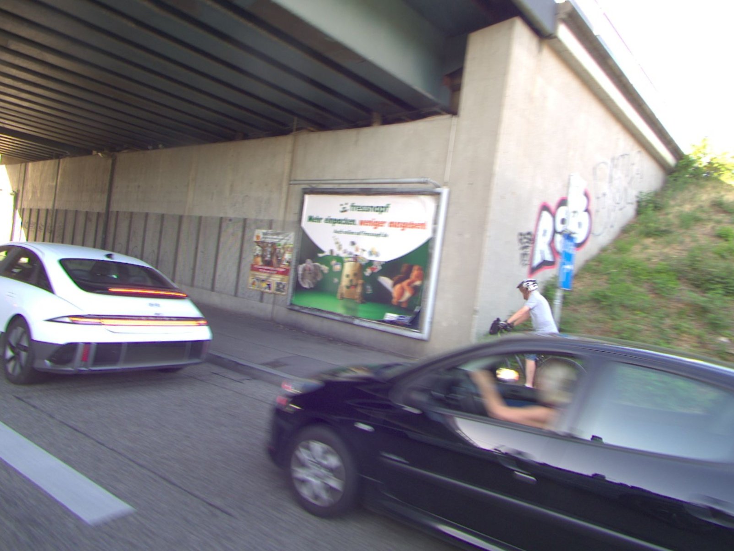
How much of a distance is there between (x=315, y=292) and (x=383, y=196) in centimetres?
259

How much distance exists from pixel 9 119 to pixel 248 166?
9.91 m

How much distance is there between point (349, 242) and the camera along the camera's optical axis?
9.71 meters

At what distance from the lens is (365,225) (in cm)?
945

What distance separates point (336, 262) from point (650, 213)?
9056 millimetres

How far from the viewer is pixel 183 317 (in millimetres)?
5513

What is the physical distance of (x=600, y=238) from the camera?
11460 millimetres

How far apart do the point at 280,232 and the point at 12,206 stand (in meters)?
20.0

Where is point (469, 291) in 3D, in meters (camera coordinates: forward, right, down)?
(7.97, 1.83, 0.28)

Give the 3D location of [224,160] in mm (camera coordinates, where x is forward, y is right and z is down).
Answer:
(12980, -3968, -3082)

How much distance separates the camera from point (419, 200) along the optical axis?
28.3 feet

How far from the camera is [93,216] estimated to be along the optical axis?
59.1ft

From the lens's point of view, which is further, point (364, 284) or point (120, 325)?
point (364, 284)

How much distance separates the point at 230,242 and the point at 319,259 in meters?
3.58

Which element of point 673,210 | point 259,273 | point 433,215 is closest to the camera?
point 433,215

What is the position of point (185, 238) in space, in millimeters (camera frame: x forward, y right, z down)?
(13992, -5448, -1057)

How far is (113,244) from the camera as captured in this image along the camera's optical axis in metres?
16.8

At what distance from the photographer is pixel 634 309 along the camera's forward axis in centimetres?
850

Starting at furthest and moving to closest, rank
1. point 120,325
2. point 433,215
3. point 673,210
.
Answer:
point 673,210, point 433,215, point 120,325

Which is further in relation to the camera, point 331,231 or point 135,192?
point 135,192

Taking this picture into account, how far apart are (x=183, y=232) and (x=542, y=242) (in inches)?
410

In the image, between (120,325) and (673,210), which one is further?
(673,210)

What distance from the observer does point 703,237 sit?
431 inches
